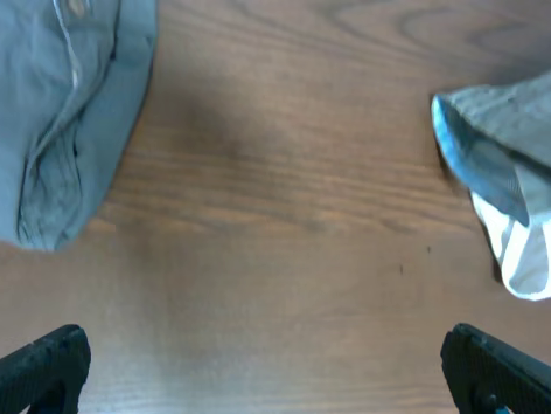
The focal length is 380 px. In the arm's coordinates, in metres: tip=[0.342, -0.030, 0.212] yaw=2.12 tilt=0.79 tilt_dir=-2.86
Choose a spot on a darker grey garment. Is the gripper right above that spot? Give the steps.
Darker grey garment: pixel (20, 71)
Where the gripper would land: (193, 333)
Error right in the picture ≈ -0.142 m
Error up in the picture ≈ 0.180 m
Picture right, in the arm's axes = (cos(yaw), sin(yaw)) = (cos(2.12), sin(2.12)) = (-0.522, 0.853)
Picture up, in the arm's axes = (-sin(yaw), cos(yaw)) = (-0.853, -0.522)
Move = error right × picture right + error up × picture up = -0.142 × (-0.522, 0.853) + 0.180 × (-0.853, -0.522) = (-0.079, -0.215) m
New position = tip + move = (0.342, -0.030) + (-0.079, -0.215) = (0.263, -0.245) m
Length of the move = √((-0.079)² + (-0.215)²) = 0.229 m
Lined up (within 0.02 m)? 0.229 ≥ 0.02, so no
